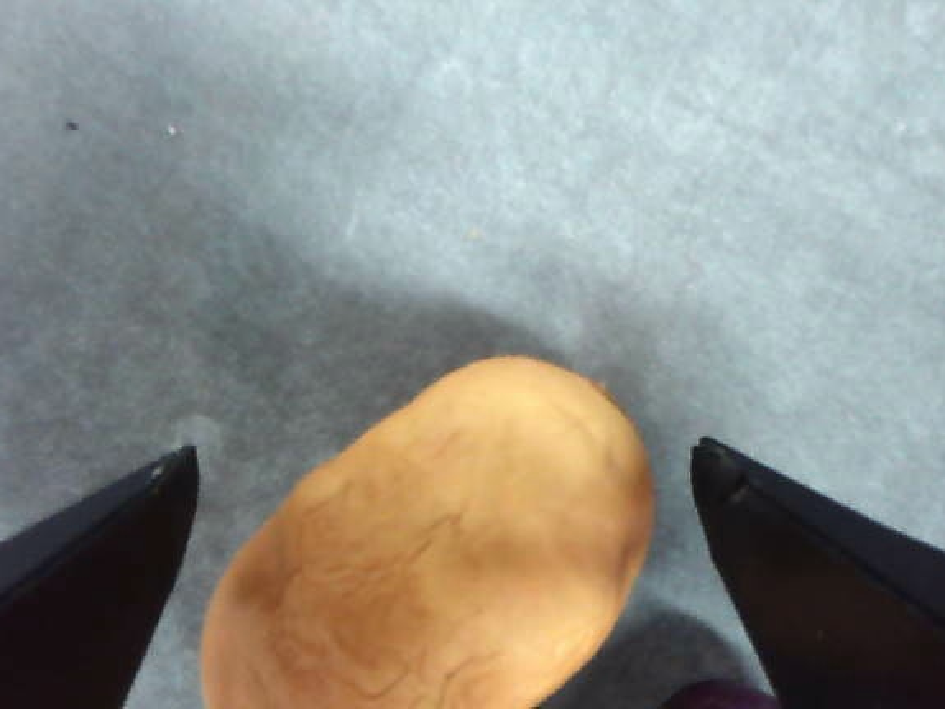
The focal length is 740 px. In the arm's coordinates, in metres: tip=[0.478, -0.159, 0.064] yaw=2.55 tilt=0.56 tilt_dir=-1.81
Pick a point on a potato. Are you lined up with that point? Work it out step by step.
Potato: pixel (442, 553)
Going straight down, the gripper lands at: (445, 466)
Gap right in the image ≈ 0.003 m
Gap up in the image ≈ -0.012 m
Image right, in the arm's axes = (cos(yaw), sin(yaw)) = (cos(2.55), sin(2.55)) = (-0.830, 0.558)
Image up, in the arm's axes = (-sin(yaw), cos(yaw)) = (-0.558, -0.830)
Move = gap right × image right + gap up × image up = 0.003 × (-0.830, 0.558) + (-0.012) × (-0.558, -0.830) = (0.004, 0.012) m
New position = tip + move = (0.478, -0.159) + (0.004, 0.012) = (0.482, -0.147) m
Length of the move = √(0.004² + 0.012²) = 0.013 m
Lined up (within 0.02 m)? 0.013 < 0.02, so yes
